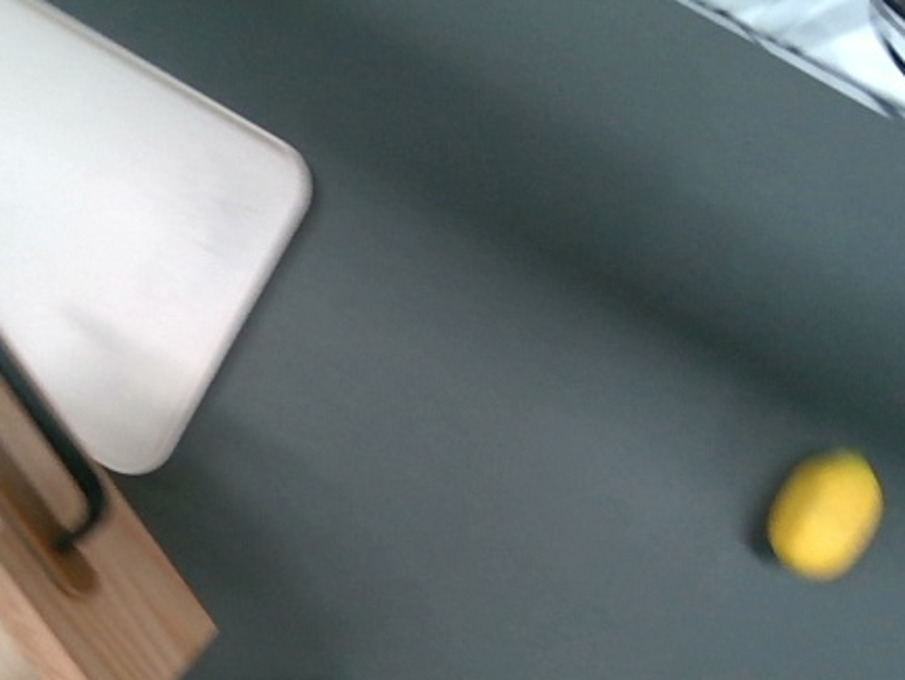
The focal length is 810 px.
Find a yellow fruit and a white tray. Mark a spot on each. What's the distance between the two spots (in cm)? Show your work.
Yellow fruit: pixel (826, 507), depth ≈ 54.1 cm
White tray: pixel (113, 215), depth ≈ 58.7 cm
Offset in the image plane ≈ 54.0 cm
Depth offset = 58.7 − 54.1 = 4.6 cm
Straight-line distance = √(offset in the image plane² + depth offset²) = √(54.0² + 4.6²) = 54.2 cm
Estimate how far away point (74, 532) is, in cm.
31.1
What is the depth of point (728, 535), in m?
0.593
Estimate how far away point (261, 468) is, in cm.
60.6
